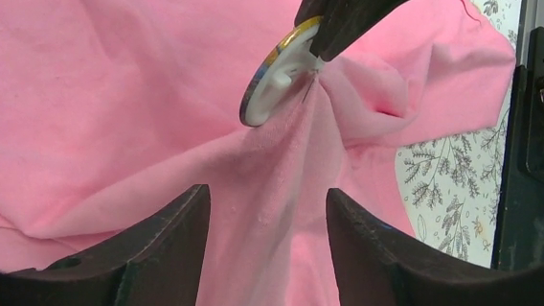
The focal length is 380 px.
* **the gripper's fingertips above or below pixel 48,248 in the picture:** Above
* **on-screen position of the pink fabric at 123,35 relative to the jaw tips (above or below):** Above
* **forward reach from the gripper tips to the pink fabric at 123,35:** 0.12 m
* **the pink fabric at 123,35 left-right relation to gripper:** Left
